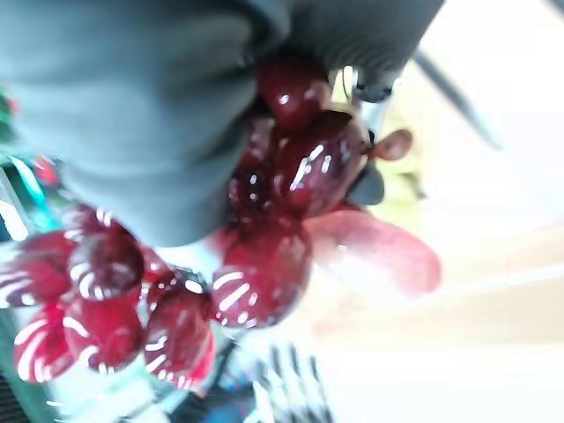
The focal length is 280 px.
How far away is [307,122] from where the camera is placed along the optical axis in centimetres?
8.0

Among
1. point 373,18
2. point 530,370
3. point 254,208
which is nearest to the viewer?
point 373,18

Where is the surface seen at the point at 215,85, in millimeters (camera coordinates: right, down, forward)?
(-9, -24, 49)

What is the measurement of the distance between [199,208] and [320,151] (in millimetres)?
37

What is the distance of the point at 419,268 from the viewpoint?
3.52 inches

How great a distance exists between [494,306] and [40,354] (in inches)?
10.87

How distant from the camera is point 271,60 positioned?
0.07 m

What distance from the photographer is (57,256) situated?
0.320ft

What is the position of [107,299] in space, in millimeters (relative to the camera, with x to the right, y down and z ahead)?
(-51, 24, 88)

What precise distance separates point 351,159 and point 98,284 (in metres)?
0.08

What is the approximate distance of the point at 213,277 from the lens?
77 millimetres

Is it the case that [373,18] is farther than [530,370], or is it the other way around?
[530,370]

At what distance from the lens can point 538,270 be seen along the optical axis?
21.0 centimetres

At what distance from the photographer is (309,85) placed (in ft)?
0.25

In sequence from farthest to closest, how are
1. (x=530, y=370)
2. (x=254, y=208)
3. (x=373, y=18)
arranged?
(x=530, y=370), (x=254, y=208), (x=373, y=18)

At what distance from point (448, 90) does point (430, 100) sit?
1.5 centimetres

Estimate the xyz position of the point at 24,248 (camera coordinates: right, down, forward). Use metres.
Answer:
(-0.085, 0.008, 0.097)

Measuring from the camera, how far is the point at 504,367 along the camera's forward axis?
0.636 ft

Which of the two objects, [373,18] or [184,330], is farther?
[184,330]

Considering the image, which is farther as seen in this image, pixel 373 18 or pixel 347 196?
pixel 347 196

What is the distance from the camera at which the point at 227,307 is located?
0.08 m

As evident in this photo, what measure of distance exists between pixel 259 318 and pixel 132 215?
44 millimetres

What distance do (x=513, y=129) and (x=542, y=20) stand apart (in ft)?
0.25
